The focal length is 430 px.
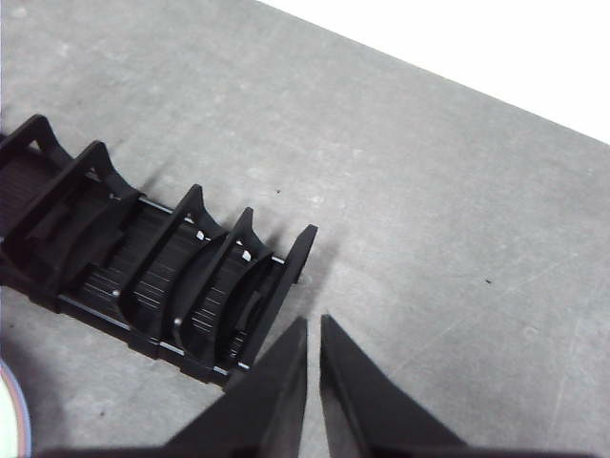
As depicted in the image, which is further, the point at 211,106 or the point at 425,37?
the point at 425,37

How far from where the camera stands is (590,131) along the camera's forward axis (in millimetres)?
559

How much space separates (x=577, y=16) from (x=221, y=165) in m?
0.417

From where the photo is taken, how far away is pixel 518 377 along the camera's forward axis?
0.365 metres

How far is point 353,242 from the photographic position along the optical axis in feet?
1.343

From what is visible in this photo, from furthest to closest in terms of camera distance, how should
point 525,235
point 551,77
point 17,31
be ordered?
1. point 551,77
2. point 17,31
3. point 525,235

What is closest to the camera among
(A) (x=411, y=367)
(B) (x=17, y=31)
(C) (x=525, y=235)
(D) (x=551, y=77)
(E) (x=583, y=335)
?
(A) (x=411, y=367)

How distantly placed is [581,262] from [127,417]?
1.449 feet

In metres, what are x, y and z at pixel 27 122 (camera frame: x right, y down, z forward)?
(-0.212, -0.078, 0.320)

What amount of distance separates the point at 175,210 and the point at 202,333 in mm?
90

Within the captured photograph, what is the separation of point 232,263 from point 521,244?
0.298 meters

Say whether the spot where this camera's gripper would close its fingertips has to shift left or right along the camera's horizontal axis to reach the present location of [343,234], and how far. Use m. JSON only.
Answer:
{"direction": "right", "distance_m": 0.029}

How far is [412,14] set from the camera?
0.534 metres

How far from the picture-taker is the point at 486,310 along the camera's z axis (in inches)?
15.52

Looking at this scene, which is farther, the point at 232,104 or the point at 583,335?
the point at 232,104

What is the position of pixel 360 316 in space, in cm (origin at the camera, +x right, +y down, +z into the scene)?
(4.1, 7.6, 37.0)

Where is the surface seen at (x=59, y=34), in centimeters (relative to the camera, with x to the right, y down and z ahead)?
(-28.9, -22.1, 49.2)

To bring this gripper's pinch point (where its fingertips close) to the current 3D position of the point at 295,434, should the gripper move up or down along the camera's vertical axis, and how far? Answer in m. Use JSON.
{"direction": "down", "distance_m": 0.018}

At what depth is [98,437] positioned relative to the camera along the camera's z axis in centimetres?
28.9

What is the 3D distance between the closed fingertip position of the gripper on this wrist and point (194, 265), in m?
0.218

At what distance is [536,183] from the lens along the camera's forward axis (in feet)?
1.631

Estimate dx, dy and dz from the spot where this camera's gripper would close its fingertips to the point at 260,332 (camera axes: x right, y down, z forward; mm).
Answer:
(-34, 36, 147)

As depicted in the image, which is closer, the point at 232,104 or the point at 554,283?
the point at 554,283

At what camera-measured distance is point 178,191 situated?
40.6cm

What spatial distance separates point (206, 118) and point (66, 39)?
19.4 centimetres

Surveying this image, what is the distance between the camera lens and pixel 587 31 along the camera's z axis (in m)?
0.475

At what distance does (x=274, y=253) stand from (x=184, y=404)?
0.466ft
